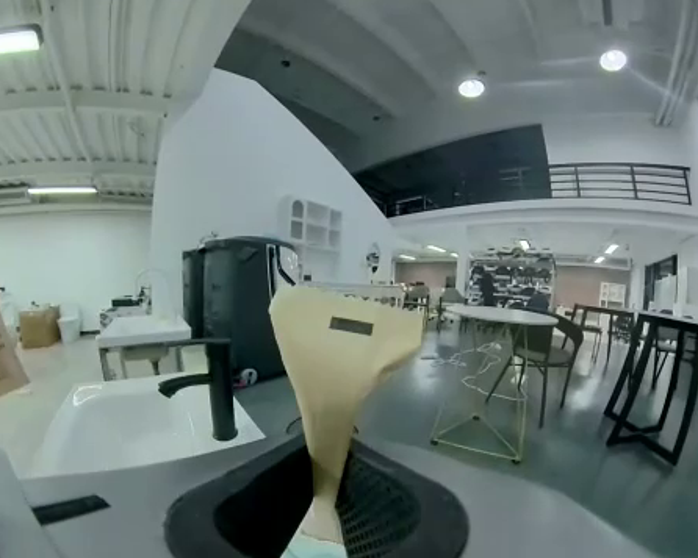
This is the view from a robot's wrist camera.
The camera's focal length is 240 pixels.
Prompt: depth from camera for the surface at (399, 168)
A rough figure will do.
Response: Around 8.2 m.

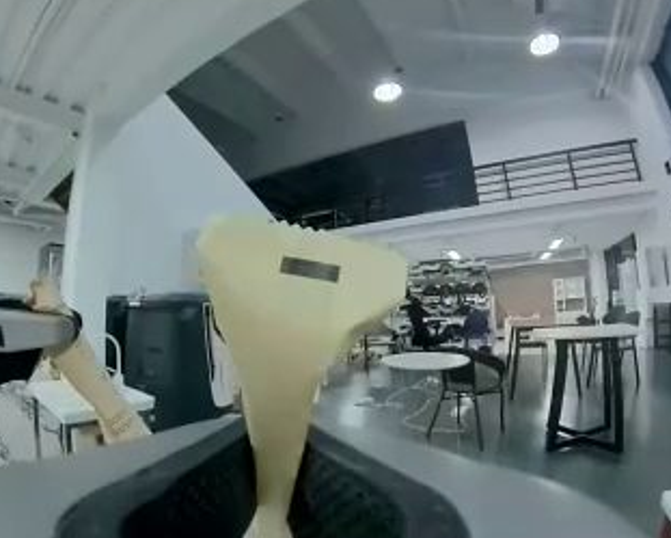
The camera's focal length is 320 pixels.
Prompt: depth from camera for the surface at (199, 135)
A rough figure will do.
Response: Around 3.9 m.

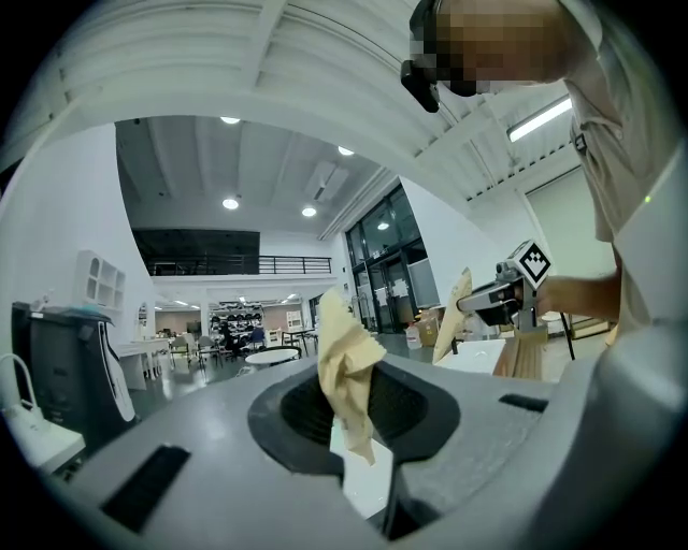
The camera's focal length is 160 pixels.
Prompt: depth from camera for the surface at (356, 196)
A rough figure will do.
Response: Around 5.5 m.

